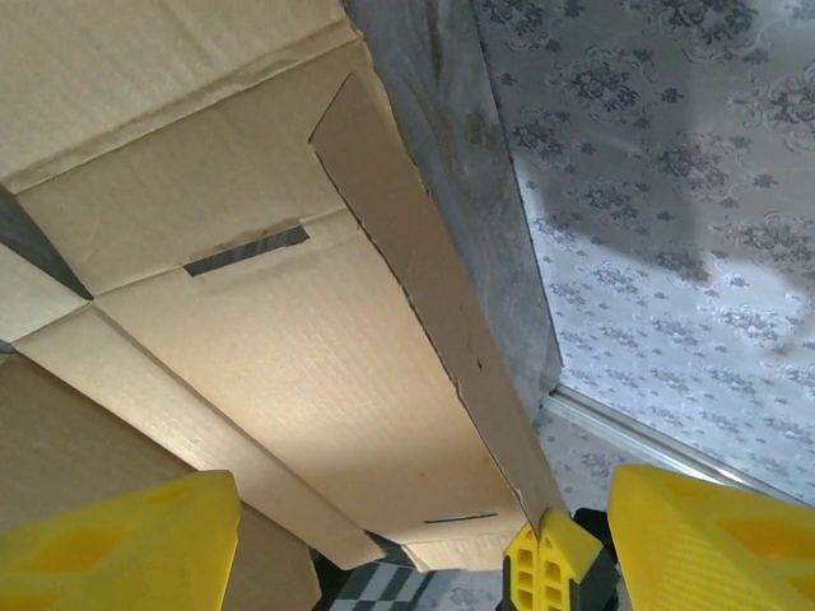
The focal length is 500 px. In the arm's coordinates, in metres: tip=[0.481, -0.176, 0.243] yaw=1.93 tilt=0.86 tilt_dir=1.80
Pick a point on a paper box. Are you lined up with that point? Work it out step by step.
Paper box: pixel (293, 344)
Where the gripper would land if lowered vertically: (68, 238)
Gap right in the picture ≈ 0.060 m
Gap up in the picture ≈ -0.059 m
Picture right, in the arm's axes = (cos(yaw), sin(yaw)) = (cos(1.93), sin(1.93)) = (-0.352, 0.936)
Picture up, in the arm's axes = (-sin(yaw), cos(yaw)) = (-0.936, -0.352)
Move = gap right × picture right + gap up × picture up = 0.060 × (-0.352, 0.936) + (-0.059) × (-0.936, -0.352) = (0.034, 0.077) m
New position = tip + move = (0.481, -0.176) + (0.034, 0.077) = (0.515, -0.099) m
Distance to move = √(0.034² + 0.077²) = 0.084 m
Lined up (within 0.02 m)? 0.084 ≥ 0.02, so no
